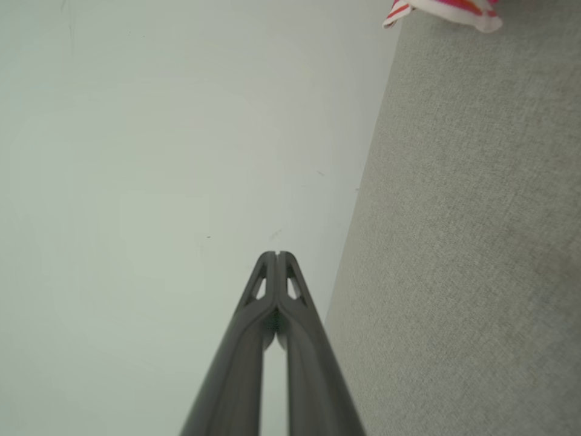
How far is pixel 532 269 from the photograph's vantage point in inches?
5.50

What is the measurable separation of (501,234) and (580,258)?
37 mm

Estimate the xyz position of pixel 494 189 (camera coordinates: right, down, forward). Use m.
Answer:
(0.111, -0.015, 0.164)

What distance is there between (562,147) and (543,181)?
1.7 cm

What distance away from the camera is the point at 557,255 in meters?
0.13

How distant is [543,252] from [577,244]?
0.047 ft

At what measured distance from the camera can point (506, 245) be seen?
0.15 m

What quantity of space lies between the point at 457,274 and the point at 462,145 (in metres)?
0.08

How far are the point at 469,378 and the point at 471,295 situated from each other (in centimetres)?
4.8

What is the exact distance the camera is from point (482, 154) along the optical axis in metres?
0.17

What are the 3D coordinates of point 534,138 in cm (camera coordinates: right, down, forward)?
(11.9, -3.8, 14.5)

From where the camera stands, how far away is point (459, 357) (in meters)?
0.18

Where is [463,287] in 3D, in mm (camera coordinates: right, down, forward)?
(102, 41, 178)

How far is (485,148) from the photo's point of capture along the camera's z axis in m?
0.17

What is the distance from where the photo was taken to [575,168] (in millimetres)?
128

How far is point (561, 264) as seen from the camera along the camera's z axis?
0.13 metres

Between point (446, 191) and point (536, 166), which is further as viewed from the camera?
point (446, 191)

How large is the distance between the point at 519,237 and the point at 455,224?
4.3cm

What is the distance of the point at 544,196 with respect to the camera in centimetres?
13.8
